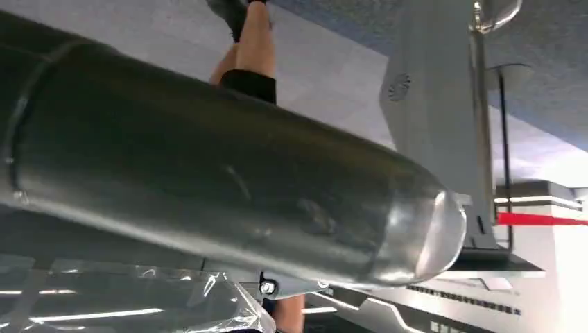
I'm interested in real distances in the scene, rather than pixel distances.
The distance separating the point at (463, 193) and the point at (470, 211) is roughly 2.0 in.
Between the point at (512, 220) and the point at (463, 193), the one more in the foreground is the point at (463, 193).
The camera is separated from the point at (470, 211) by 30.9 in.
